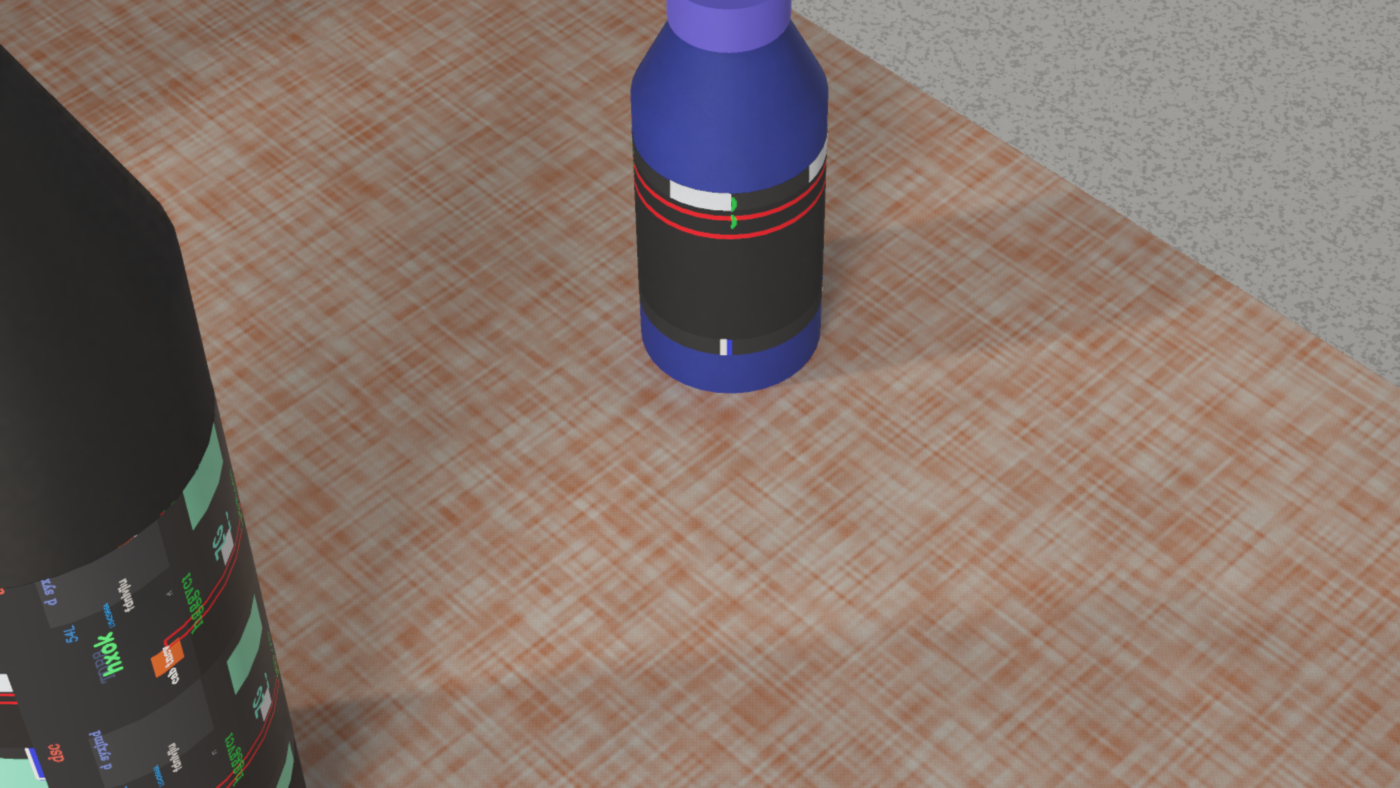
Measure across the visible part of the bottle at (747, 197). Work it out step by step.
Actual span: about 4.8 cm
Endpoints: (635, 197), (824, 197)
Span in the image = 824 - 635 = 189 px
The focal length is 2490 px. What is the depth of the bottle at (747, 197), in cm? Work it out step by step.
Distance = focal length * actual span / span in the image = 2490 * 4.8 / 189 = 63.2 cm
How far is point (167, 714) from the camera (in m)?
0.475
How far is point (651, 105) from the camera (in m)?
0.606
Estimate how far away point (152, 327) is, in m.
0.421
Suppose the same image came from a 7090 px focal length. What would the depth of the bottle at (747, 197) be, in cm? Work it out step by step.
Distance = focal length * actual span / span in the image = 7090 * 4.8 / 189 = 180.1 cm
